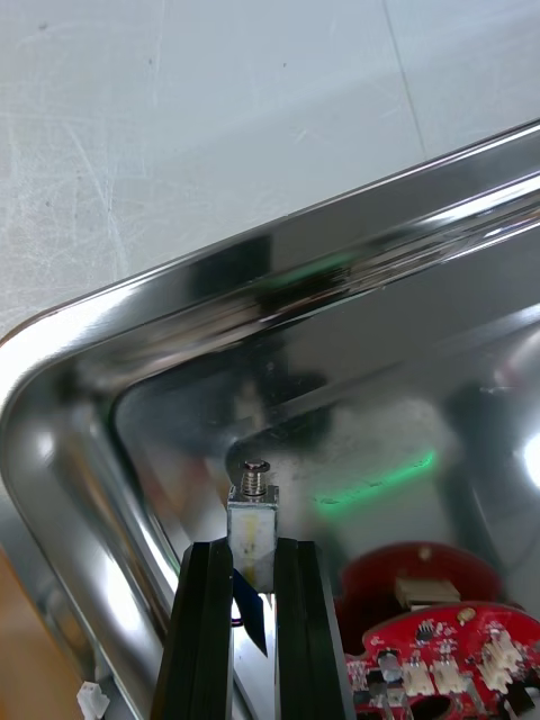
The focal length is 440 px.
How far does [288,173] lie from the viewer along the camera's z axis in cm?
12.9

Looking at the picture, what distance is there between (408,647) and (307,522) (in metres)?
0.052

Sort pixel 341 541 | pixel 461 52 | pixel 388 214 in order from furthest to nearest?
pixel 341 541 > pixel 461 52 > pixel 388 214

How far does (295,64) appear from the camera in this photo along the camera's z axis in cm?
12.3

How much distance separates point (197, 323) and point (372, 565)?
10.8 centimetres

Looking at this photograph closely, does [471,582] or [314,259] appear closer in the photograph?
[314,259]

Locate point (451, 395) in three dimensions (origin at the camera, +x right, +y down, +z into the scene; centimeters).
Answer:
(6.4, 1.5, 14.6)

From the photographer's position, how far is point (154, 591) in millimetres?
146

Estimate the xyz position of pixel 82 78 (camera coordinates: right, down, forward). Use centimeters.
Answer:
(-4.9, -7.5, 12.1)

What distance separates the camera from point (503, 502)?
15.6 cm

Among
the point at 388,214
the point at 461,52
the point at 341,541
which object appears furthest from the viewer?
the point at 341,541

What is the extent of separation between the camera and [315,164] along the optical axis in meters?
0.129

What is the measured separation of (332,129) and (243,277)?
0.189 feet

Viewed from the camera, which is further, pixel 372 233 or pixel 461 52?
pixel 461 52

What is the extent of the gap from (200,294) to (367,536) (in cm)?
10.7

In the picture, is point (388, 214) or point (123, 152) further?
point (123, 152)

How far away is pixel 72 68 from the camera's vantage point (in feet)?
0.395

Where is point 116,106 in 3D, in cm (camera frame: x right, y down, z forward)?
(-4.0, -6.8, 12.3)

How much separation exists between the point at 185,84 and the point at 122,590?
0.150 meters

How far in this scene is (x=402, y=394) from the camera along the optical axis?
14.5 cm

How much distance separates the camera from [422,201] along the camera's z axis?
0.334ft

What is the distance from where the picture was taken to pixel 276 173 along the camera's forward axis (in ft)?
0.422

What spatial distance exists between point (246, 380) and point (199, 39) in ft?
0.321
